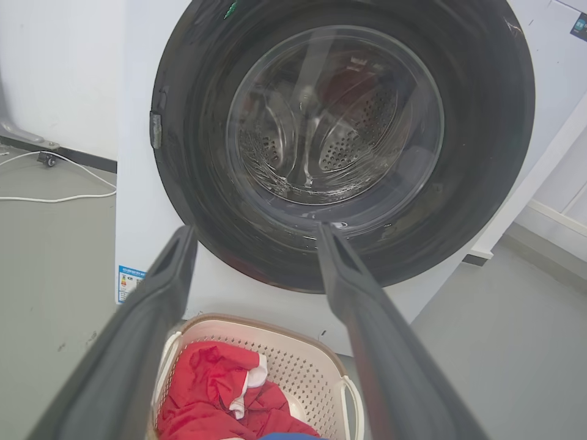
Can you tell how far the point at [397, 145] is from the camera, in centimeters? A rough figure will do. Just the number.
47
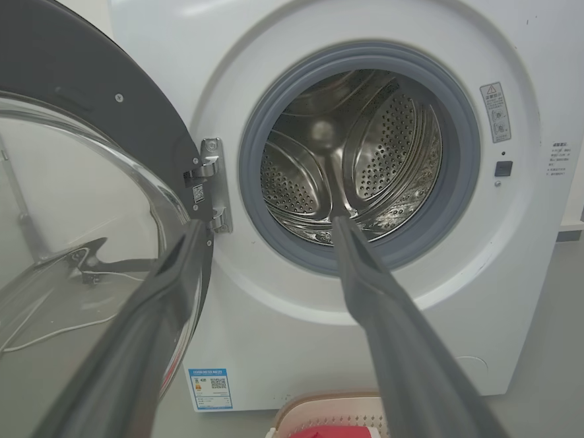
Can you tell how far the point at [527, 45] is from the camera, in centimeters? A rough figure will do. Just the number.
38
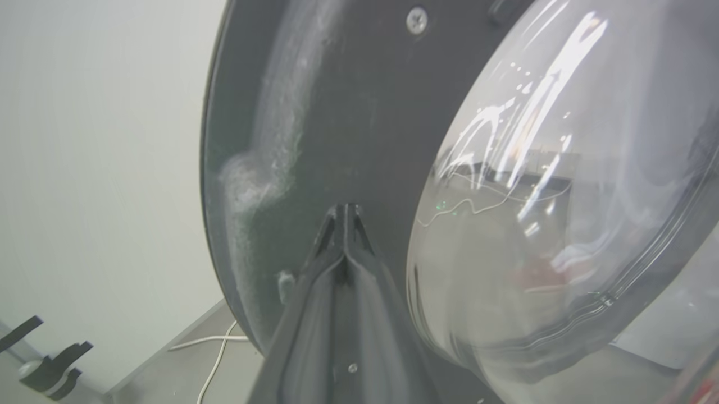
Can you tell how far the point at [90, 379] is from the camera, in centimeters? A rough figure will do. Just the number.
51
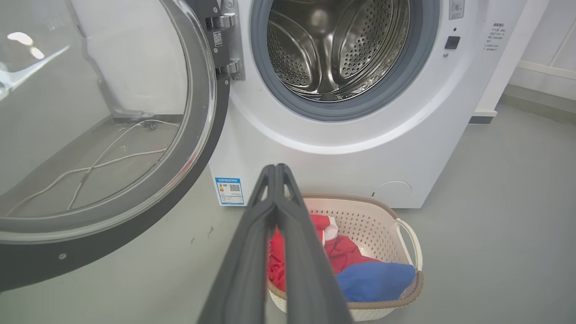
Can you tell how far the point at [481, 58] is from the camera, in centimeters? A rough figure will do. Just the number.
40
